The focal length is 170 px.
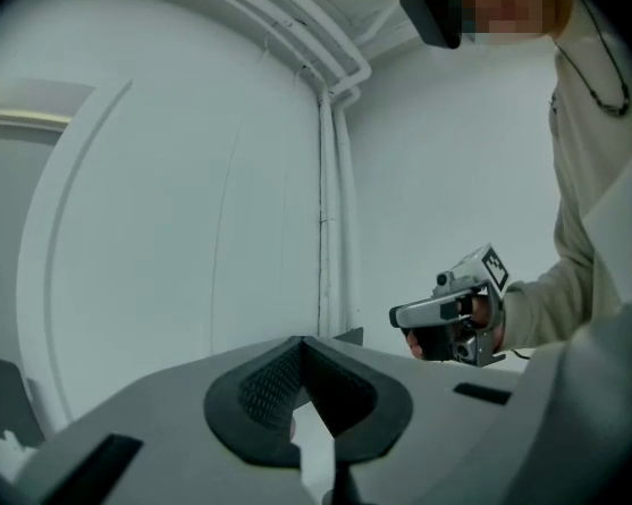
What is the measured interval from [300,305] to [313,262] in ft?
0.71

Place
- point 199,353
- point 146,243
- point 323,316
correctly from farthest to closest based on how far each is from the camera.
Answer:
point 323,316 > point 199,353 > point 146,243

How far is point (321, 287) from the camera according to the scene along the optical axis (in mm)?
837

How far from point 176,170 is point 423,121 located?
5.115 ft

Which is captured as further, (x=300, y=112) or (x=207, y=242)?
(x=300, y=112)

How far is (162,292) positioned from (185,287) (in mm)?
62

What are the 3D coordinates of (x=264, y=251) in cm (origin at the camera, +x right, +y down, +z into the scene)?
(-18.7, -0.5, 60.7)

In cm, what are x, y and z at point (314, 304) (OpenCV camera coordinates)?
(-0.3, 24.4, 77.7)

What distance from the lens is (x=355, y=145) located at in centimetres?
127.3

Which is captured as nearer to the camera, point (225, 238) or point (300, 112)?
point (225, 238)

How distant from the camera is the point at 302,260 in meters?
0.76

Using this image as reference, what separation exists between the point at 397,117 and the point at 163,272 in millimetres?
1734

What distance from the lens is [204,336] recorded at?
39.4 centimetres

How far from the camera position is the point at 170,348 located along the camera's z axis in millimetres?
316

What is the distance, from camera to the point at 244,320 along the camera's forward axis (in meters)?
0.50

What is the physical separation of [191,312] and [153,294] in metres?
0.11

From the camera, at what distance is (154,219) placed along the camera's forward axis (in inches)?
13.21

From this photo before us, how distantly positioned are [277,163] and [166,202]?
19.76 inches

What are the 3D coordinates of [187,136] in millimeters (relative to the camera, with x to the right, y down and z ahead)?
(-412, -390, 412)

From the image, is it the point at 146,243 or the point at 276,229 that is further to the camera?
the point at 276,229

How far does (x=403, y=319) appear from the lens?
0.17 meters

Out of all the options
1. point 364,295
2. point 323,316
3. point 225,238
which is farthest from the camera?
point 364,295

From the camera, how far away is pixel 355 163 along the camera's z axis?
4.084ft
